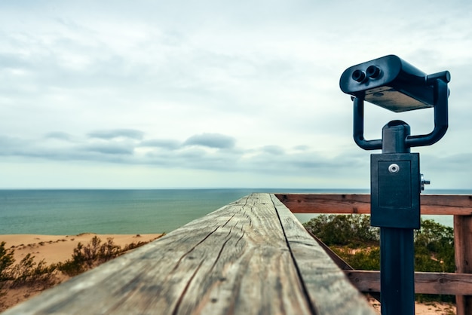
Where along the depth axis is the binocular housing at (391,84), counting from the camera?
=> Looks like 1.39 m.
